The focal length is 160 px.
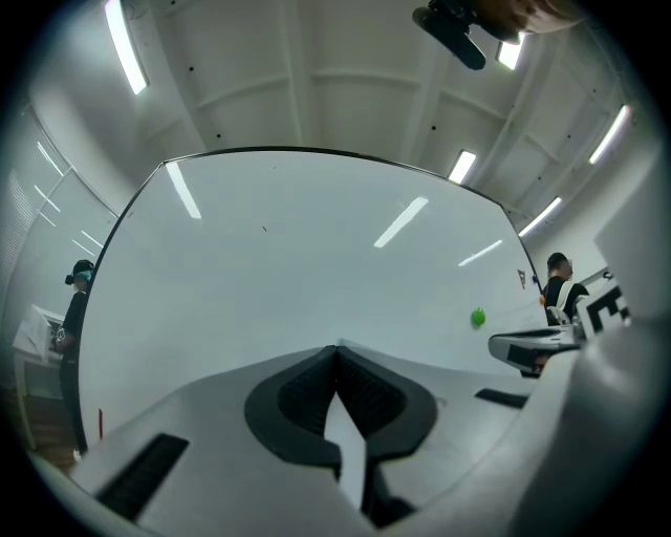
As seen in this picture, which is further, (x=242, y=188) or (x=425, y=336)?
(x=242, y=188)

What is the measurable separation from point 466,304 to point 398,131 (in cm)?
278.0

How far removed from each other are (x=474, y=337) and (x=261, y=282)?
32.8cm

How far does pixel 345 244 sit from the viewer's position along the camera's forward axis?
0.230 metres

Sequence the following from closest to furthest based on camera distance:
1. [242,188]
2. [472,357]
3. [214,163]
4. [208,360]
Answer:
1. [208,360]
2. [472,357]
3. [242,188]
4. [214,163]

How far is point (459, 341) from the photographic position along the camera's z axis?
0.186 m

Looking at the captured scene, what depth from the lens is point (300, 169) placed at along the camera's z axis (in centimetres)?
30.2

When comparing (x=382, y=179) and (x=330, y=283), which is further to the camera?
(x=382, y=179)

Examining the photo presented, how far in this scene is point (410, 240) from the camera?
254mm

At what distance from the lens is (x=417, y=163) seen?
7.188ft

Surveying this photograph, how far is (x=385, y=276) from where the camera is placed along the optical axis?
216mm

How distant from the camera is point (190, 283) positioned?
0.170 m

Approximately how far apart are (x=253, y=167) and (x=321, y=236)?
9.56 inches

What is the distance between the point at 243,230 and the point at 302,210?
0.098m

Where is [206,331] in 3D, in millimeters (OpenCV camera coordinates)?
(-153, 77, 150)

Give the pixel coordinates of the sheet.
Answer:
(352, 447)

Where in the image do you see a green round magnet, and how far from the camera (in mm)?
[477,315], 207 mm

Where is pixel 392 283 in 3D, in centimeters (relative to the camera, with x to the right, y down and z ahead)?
(8.0, 2.2, 21.3)

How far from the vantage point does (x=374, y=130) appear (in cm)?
189.4
